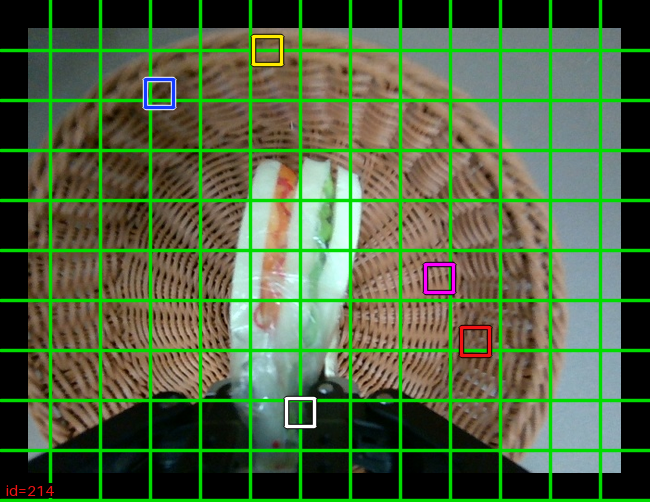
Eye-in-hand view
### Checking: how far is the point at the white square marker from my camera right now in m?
Roughly 0.134 meters

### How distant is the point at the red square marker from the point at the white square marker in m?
Roughly 0.125 meters

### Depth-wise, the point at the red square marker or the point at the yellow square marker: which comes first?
The point at the yellow square marker

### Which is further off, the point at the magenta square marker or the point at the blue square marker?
The point at the magenta square marker

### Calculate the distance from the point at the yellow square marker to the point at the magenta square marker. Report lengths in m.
Roughly 0.154 meters

